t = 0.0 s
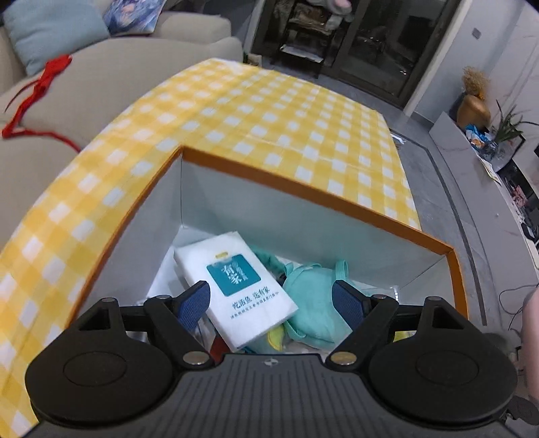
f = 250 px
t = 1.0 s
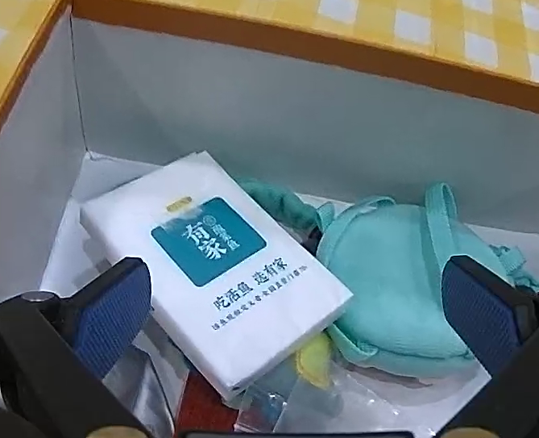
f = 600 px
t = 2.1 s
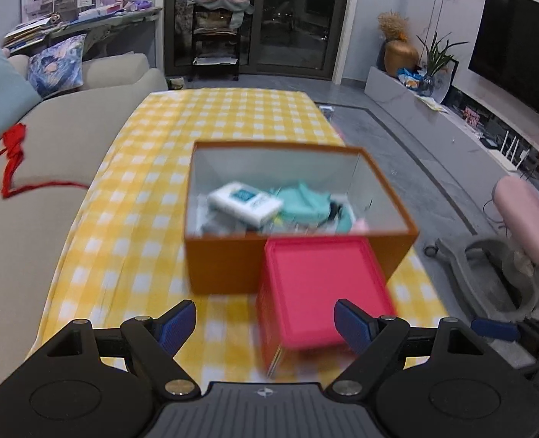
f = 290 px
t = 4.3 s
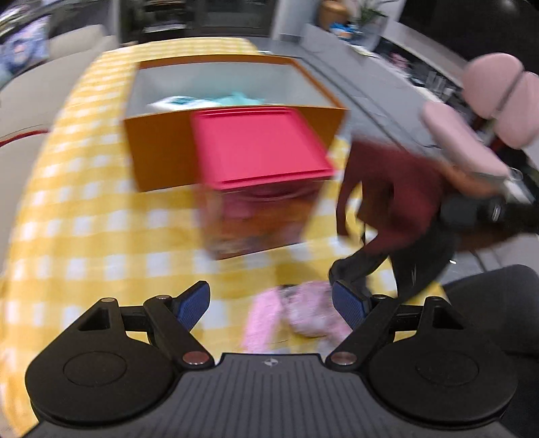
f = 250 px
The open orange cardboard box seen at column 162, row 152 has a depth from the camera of 26.4 cm.
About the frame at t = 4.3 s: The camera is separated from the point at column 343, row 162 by 42.1 cm.
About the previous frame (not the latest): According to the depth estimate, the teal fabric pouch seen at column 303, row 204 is 46.7 cm from the camera.
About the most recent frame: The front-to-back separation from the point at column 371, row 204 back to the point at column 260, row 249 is 12.0 cm.
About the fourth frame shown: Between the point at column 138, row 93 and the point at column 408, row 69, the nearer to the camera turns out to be the point at column 138, row 93.
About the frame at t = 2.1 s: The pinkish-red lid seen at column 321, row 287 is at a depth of 26.0 cm.
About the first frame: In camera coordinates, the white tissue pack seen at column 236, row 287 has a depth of 20.0 cm.
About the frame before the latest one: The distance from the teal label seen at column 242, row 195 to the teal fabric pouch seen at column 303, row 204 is 10.3 cm.
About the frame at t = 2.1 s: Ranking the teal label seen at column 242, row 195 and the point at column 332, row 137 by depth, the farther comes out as the point at column 332, row 137.
